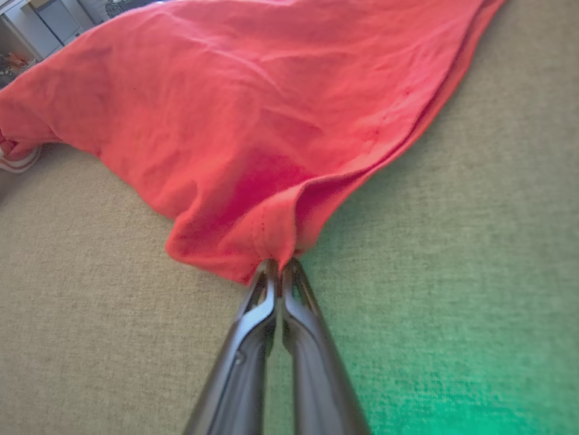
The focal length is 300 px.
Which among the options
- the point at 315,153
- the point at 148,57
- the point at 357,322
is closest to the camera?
the point at 357,322

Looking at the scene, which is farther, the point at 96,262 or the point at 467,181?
the point at 96,262

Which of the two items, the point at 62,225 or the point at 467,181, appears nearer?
the point at 467,181

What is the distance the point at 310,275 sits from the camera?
0.105 meters

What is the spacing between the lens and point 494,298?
0.280 ft

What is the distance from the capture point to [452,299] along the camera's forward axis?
8.8cm

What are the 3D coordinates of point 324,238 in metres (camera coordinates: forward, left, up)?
(0.111, -0.013, -0.008)

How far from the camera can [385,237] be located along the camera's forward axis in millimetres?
103

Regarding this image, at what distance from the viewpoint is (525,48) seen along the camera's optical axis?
128 millimetres

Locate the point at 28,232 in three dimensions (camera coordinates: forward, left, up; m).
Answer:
(0.176, 0.164, -0.009)

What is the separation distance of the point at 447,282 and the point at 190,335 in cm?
9.1

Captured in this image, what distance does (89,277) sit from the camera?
0.455ft

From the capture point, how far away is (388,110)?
0.429 ft

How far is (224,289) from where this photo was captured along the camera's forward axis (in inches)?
4.46

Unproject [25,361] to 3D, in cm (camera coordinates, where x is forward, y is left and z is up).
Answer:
(13.1, 13.0, -7.0)

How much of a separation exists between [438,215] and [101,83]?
0.593ft

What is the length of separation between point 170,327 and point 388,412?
8.3 centimetres

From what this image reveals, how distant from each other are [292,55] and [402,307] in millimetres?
125

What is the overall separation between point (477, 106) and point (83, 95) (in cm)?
19.7

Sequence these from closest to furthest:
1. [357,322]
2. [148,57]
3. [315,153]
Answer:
[357,322] → [315,153] → [148,57]

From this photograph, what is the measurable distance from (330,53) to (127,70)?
10.5cm

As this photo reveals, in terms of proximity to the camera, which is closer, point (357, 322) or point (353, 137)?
point (357, 322)

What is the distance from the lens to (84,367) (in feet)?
0.391
